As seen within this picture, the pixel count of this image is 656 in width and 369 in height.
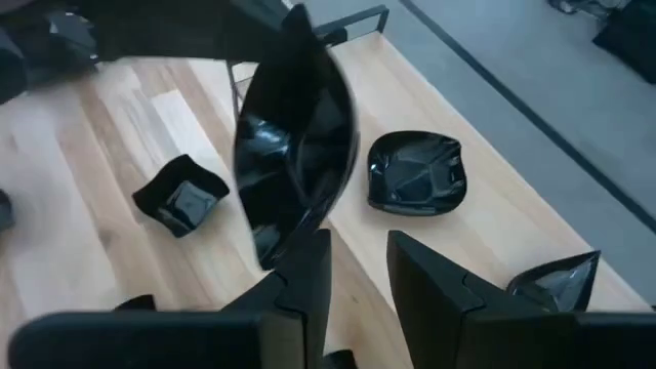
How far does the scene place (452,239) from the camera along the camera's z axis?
0.294 meters

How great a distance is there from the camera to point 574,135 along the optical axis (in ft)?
5.693

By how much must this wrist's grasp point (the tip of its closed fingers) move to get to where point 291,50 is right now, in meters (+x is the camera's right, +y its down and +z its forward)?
(-0.028, -0.082, 0.047)

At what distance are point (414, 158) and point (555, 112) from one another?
6.355ft

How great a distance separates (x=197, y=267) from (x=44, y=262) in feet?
0.556

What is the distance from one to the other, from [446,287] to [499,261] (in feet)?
0.850

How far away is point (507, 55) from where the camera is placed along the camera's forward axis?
197.8cm

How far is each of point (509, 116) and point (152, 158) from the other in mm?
1802

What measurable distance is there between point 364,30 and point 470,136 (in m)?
0.188

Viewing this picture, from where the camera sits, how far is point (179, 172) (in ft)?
1.374

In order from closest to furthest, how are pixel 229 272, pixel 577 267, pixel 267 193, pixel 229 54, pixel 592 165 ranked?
pixel 229 54
pixel 267 193
pixel 577 267
pixel 229 272
pixel 592 165

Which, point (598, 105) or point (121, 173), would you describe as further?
point (598, 105)

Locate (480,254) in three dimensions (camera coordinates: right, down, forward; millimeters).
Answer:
(134, 60, 290)

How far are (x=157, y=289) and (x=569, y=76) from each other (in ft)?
7.839

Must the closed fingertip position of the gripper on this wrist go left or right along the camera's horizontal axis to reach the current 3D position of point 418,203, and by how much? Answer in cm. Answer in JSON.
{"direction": "right", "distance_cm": 6.5}

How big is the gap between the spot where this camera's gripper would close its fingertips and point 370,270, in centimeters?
17.3

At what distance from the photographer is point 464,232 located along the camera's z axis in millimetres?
299

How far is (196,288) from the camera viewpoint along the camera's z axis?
386mm

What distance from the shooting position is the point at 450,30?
79.86 inches

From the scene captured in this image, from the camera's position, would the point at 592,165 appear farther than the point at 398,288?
Yes

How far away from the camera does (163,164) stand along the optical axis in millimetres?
453

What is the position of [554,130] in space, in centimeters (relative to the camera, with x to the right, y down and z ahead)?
(119.4, -29.2, 173.7)

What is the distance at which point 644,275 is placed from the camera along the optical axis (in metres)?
1.408

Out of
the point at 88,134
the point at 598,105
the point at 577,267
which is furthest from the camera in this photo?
the point at 598,105

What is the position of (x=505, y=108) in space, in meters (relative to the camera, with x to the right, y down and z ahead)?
(0.958, -0.419, 1.774)

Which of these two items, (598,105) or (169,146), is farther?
(598,105)

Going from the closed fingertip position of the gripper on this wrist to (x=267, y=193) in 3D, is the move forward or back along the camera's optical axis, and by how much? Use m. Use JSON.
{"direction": "forward", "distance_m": 0.063}
